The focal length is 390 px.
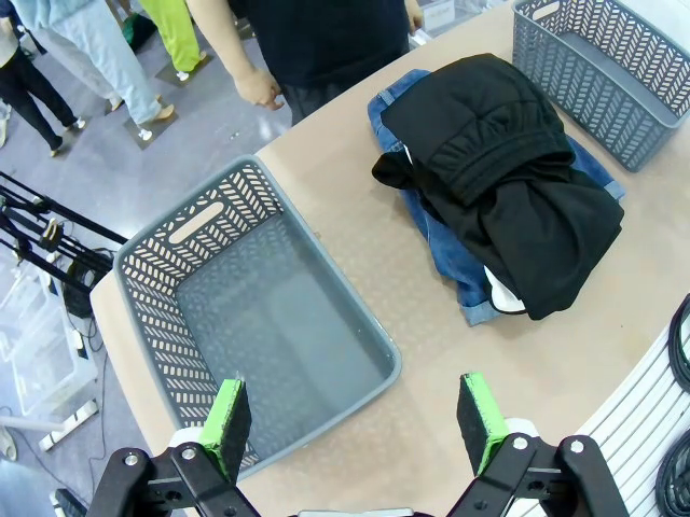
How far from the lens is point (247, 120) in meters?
1.83

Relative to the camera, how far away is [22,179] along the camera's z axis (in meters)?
2.19

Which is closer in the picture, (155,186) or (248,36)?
(155,186)

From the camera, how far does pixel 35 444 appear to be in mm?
1413

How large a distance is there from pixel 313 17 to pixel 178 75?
1945 millimetres

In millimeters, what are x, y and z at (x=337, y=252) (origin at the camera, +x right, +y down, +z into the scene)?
(-8, -11, 508)

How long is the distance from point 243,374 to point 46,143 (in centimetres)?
297.7

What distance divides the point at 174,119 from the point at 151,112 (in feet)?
0.48

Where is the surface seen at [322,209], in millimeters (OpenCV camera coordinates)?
(-29, -71, 535)

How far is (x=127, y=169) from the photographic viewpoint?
6.223 ft

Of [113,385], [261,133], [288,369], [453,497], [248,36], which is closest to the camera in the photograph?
[453,497]

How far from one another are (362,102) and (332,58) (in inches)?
7.27

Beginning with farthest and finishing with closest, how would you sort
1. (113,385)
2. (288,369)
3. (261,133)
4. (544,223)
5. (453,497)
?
(261,133), (113,385), (288,369), (453,497), (544,223)

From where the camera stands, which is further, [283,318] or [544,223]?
[283,318]

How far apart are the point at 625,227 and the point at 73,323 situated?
2.11 metres

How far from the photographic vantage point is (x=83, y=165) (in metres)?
2.02

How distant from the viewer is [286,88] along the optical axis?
79.6 cm

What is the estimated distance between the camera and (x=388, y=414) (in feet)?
1.39

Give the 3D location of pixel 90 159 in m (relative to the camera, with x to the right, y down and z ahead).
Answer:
(-1.592, -0.633, 2.027)

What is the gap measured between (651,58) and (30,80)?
297.5cm

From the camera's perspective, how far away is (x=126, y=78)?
1580mm

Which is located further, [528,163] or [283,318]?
[283,318]

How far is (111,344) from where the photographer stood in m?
0.52
